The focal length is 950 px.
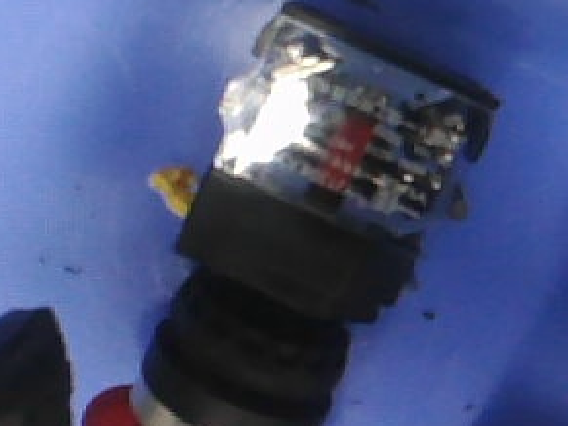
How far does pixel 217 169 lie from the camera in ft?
0.461

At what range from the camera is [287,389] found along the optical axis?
0.475 feet

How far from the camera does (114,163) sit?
178 millimetres

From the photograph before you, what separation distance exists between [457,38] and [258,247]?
0.051 meters

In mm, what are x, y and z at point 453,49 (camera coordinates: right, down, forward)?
(29, -28, 161)

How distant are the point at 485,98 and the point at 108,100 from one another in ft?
0.239

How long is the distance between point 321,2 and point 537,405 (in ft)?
0.271

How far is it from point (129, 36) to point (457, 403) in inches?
3.53

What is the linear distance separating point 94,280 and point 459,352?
69 mm

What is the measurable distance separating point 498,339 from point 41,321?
91mm

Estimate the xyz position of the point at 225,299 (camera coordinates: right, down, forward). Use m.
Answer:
(-0.009, 0.013, 0.146)

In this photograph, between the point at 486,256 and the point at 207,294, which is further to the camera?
the point at 486,256

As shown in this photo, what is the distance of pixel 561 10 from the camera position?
0.455 ft

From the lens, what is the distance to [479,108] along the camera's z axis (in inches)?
5.22

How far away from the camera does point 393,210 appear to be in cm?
13.7

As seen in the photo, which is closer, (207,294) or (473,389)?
(207,294)

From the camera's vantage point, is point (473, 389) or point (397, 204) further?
point (473, 389)

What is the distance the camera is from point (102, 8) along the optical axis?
6.75 inches

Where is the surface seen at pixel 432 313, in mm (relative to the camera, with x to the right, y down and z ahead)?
(27, 18, 174)

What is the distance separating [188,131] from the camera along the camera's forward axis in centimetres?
17.4

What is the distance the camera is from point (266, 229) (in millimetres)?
141
